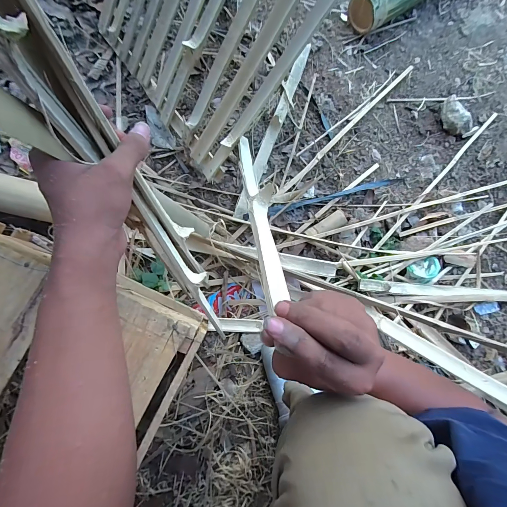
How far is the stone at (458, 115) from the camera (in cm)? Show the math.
Edges: (454, 94), (454, 136)
Real size ≈ 10.9 cm
Apparent size = 136 - 94 = 42 px
Focal length ≈ 280 px
Depth = focal length * real size / apparent size = 280 * 10.9 / 42 = 72.7 cm
